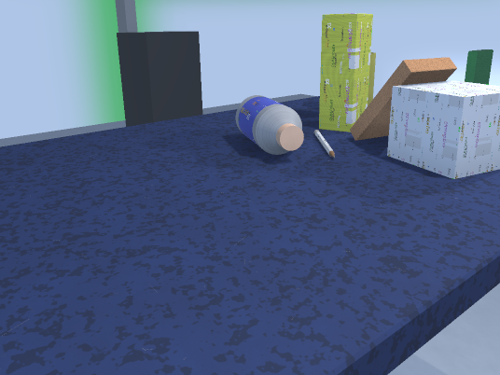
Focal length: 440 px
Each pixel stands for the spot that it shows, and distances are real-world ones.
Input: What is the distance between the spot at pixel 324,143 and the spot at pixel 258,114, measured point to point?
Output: around 3.9 inches
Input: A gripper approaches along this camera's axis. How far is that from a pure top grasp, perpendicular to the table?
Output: around 69°
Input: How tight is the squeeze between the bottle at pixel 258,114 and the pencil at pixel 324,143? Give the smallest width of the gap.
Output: around 1.4 inches
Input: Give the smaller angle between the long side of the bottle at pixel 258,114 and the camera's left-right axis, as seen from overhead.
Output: around 73°
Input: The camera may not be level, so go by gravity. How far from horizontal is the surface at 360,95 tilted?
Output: around 90°
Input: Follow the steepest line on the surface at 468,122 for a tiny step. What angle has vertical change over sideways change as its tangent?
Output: around 90°
